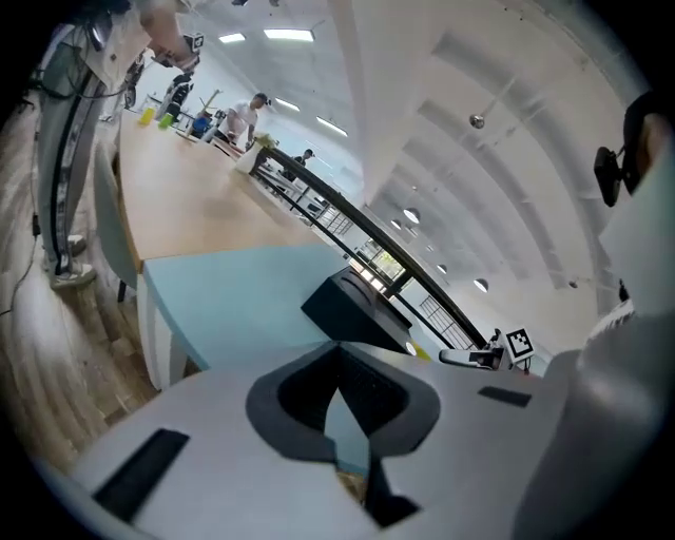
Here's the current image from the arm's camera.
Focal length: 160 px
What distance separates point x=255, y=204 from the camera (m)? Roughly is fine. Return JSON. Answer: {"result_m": 0.56}
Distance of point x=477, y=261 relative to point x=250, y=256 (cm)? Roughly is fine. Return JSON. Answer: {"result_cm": 659}
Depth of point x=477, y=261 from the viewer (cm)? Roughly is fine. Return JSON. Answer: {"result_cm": 450}
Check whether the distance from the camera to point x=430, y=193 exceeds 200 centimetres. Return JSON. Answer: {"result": true}
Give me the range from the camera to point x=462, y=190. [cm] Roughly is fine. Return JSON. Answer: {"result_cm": 315}
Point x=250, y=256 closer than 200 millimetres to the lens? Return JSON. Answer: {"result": false}
